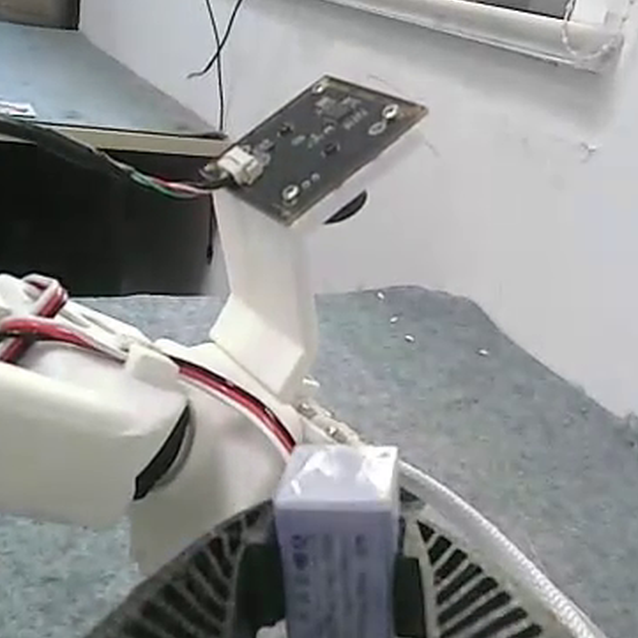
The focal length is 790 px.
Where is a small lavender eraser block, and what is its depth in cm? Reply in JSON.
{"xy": [338, 631], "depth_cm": 12.1}
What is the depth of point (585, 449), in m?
0.565
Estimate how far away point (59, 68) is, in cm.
145.6
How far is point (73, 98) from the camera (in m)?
1.266
